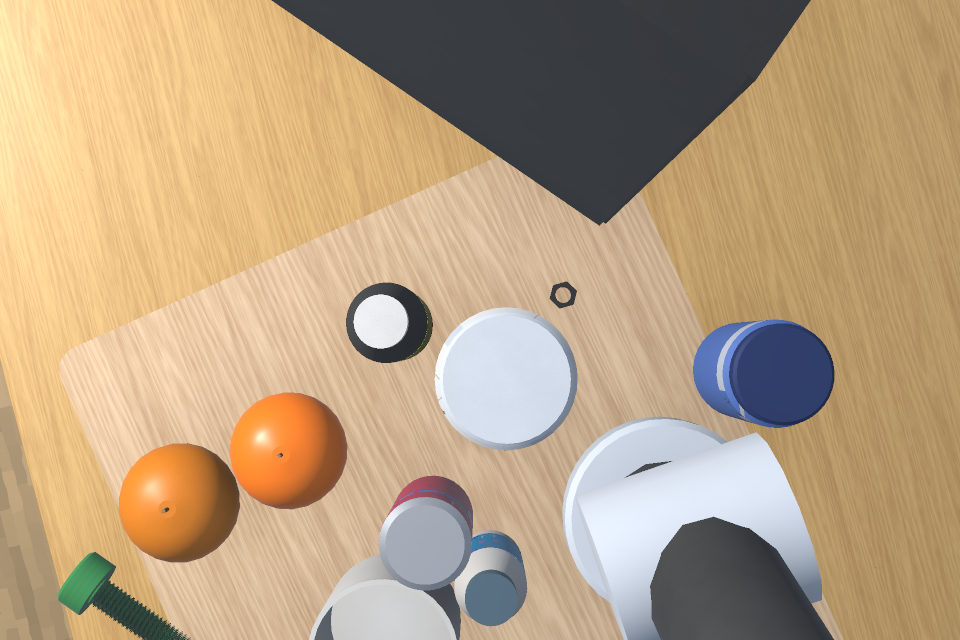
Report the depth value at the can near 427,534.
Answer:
76.9 centimeters
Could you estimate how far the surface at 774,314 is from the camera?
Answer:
90.7 centimeters
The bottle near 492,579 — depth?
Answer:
77.3 centimeters
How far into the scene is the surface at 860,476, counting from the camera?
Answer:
90.5 centimeters
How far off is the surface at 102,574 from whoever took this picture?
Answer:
87.1 centimeters
